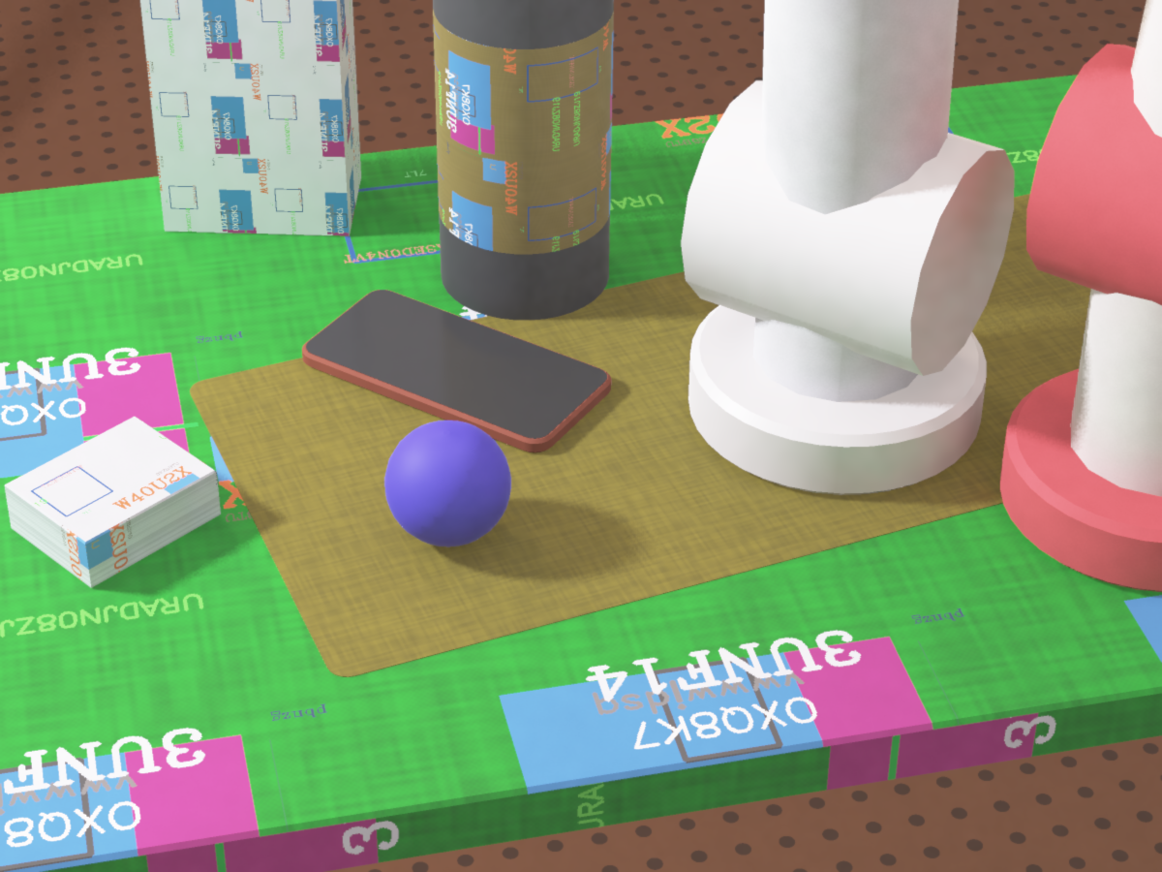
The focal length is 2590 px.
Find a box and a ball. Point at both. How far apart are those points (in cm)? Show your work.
Box: at (112, 501), depth ≈ 115.4 cm
Ball: at (447, 483), depth ≈ 113.4 cm
Difference across the image ≈ 15.1 cm
Depth difference = 115.4 - 113.4 = 2.0 cm
Straight-line distance = sqrt(difference across the image^2 + depth difference^2) = sqrt(15.1^2 + 2.0^2) = 15.2 cm
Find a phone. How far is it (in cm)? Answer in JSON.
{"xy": [458, 369], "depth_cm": 126.8}
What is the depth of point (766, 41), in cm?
113.0
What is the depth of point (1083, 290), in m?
1.34
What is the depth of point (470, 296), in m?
1.32
